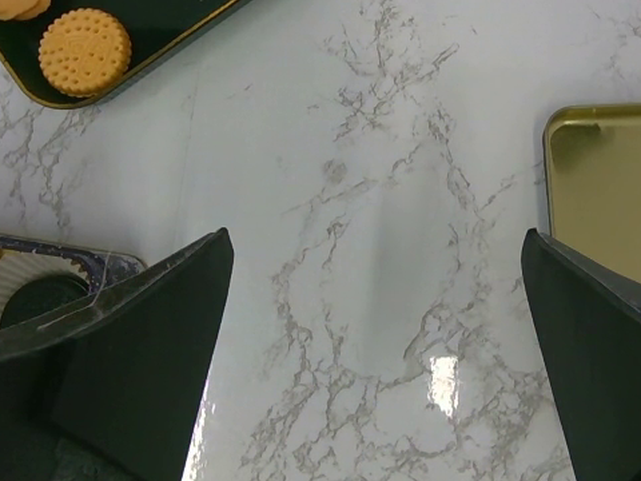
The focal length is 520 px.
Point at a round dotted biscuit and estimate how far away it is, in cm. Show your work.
Location: (84, 47)
Edge pixels: (52, 84), (116, 20)
Span in the image = sqrt((116 - 52)**2 + (84 - 20)**2) = 91 px
Actual span ~ 4.7 cm
Distance from the camera = focal length * actual span / span in the image = 520 * 4.7 / 91 = 26.9 cm
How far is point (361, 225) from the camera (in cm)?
27.4
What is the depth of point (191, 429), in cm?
12.0
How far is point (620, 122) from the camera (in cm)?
28.1
